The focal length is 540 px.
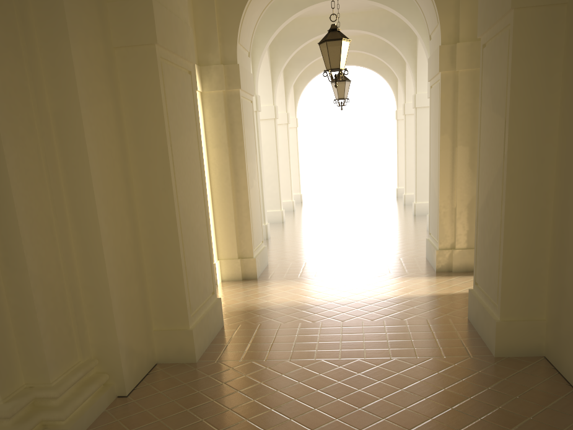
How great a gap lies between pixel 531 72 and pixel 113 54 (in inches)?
168

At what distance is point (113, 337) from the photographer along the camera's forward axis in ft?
18.0

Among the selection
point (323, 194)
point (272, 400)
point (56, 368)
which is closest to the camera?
point (56, 368)

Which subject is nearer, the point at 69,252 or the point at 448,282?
the point at 69,252

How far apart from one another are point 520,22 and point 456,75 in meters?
4.50

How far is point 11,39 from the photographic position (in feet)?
16.0

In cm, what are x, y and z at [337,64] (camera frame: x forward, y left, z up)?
(865, -76, 222)

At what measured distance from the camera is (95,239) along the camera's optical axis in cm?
537

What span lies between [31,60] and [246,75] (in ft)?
20.8

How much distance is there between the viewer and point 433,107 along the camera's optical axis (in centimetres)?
1103

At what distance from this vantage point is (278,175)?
19.8 metres

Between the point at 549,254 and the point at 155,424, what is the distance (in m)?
4.45

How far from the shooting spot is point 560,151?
18.5 feet

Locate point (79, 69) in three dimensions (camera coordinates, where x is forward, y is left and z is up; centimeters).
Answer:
(530, 190, 132)

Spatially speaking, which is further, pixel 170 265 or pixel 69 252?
pixel 170 265

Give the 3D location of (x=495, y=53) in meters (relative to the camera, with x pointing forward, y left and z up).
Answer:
(6.35, -2.29, 1.74)

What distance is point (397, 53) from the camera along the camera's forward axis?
2256cm

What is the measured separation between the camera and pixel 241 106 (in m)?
10.6

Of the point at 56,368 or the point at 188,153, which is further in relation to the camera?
the point at 188,153

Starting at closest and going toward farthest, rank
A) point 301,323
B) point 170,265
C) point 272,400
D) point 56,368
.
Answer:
1. point 56,368
2. point 272,400
3. point 170,265
4. point 301,323

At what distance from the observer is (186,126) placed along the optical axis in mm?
6988

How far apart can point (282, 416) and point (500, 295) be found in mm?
2827

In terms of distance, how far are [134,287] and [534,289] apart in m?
4.43
